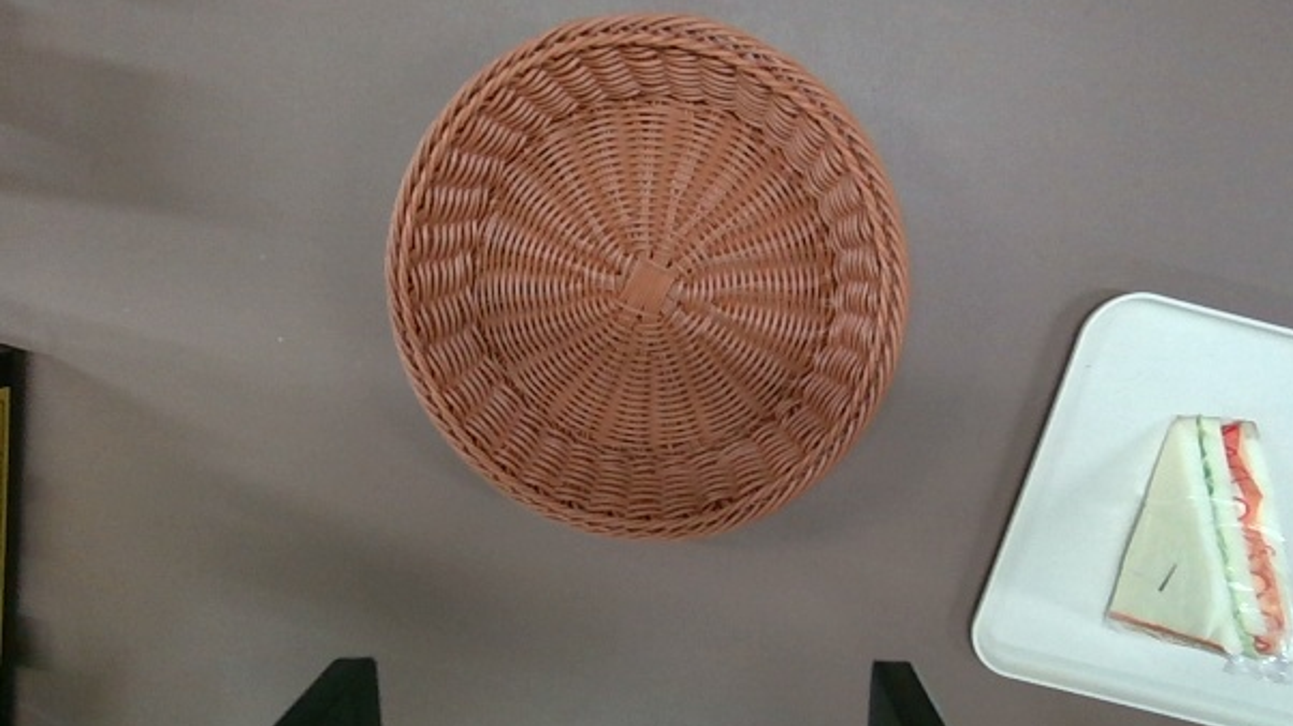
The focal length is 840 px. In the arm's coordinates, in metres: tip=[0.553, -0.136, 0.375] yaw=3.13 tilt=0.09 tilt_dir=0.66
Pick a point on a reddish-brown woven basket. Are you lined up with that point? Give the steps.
Reddish-brown woven basket: pixel (647, 254)
Where the gripper would land: (712, 362)
Error right in the picture: about -0.038 m
Error up in the picture: about 0.066 m
Picture right, in the arm's axes = (cos(yaw), sin(yaw)) = (cos(3.13), sin(3.13)) = (-1.000, 0.012)
Picture up, in the arm's axes = (-sin(yaw), cos(yaw)) = (-0.012, -1.000)
Move = error right * picture right + error up * picture up = -0.038 * (-1.000, 0.012) + 0.066 * (-0.012, -1.000) = (0.037, -0.066) m
Goal = tip + move = (0.553, -0.136) + (0.037, -0.066) = (0.590, -0.202) m
Distance to move = sqrt(0.037^2 + (-0.066)^2) = 0.076 m
Lined up (within 0.02 m)? 0.076 >= 0.02, so no
